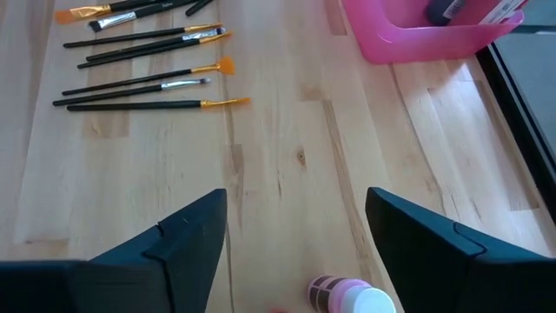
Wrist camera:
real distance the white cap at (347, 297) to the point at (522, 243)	25.1cm
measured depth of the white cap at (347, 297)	17.4cm
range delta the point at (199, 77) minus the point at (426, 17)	-8.7cm
